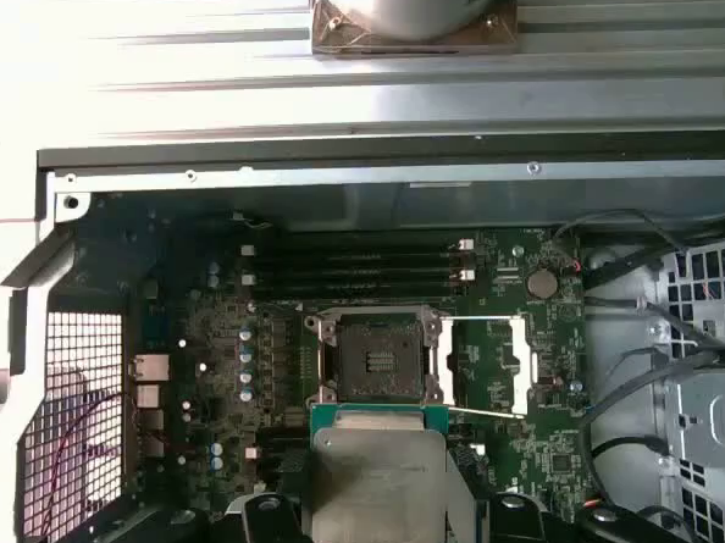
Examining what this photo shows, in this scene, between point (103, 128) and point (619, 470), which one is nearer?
point (619, 470)

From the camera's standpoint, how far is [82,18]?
1.260ft

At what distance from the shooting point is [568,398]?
0.334m

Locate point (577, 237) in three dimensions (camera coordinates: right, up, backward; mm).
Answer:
(152, 24, -345)

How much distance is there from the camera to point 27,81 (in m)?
0.380

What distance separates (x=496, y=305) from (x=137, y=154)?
9.65 inches

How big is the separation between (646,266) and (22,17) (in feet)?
1.720

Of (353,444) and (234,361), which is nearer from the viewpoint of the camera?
(353,444)

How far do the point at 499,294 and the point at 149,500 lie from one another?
271 mm

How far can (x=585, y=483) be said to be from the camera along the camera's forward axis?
0.328 m

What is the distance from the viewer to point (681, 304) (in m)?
0.331

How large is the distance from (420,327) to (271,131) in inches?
7.38

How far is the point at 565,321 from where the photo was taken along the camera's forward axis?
0.339 m

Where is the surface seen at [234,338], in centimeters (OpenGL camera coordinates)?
(-8.9, -4.7, -33.6)

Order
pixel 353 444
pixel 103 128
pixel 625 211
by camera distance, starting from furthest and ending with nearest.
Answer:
pixel 103 128 → pixel 625 211 → pixel 353 444

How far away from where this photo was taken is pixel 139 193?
24.4 centimetres

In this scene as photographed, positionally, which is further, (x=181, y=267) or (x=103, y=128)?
(x=103, y=128)

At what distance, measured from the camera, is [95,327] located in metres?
0.270

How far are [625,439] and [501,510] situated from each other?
278 mm

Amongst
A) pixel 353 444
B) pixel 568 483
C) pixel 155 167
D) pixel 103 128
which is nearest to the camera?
pixel 353 444

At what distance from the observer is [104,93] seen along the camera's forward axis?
37.8 cm

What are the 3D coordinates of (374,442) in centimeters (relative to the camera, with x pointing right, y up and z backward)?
(0.4, -5.7, -16.0)

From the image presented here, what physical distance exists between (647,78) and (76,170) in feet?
1.291
